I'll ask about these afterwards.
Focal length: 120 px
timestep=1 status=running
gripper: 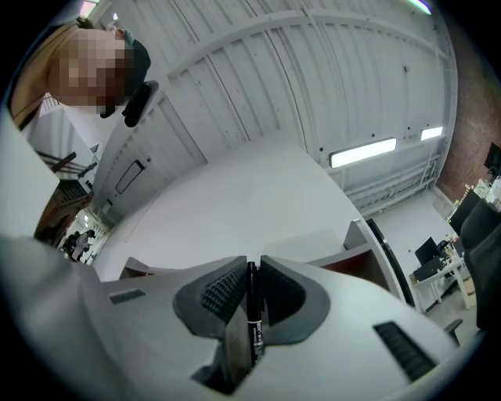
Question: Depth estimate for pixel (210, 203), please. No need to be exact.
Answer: About 68 centimetres

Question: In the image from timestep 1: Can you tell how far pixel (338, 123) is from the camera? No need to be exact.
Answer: About 130 centimetres

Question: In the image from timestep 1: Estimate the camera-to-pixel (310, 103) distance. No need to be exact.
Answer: About 118 centimetres

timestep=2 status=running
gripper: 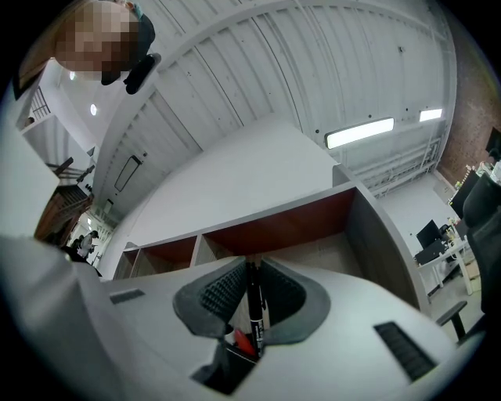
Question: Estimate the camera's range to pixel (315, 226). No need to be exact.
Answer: About 18 centimetres

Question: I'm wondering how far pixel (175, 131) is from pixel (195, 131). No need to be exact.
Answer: About 36 centimetres

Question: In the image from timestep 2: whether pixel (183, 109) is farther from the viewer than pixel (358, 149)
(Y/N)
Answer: N

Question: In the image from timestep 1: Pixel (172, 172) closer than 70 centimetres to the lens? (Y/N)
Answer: N

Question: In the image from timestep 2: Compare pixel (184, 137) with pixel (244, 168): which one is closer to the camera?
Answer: Pixel (244, 168)

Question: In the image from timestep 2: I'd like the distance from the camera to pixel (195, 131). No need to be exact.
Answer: About 141 centimetres

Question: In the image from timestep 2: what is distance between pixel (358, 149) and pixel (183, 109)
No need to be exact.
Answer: About 278 centimetres

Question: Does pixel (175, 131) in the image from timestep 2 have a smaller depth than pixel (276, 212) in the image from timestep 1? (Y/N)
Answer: N

